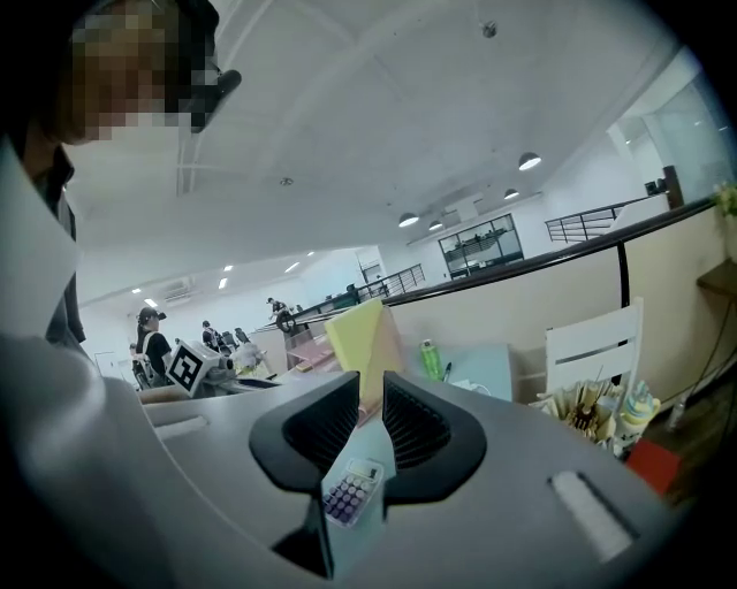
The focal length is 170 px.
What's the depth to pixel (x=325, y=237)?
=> 400.9 cm
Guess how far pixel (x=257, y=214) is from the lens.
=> 278.4 cm
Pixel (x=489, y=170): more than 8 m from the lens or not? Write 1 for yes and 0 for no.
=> 0
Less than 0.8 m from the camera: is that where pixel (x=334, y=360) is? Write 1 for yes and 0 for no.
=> 1
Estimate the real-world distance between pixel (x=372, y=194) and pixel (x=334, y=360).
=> 460.1 cm
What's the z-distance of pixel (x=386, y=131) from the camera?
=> 249.4 cm
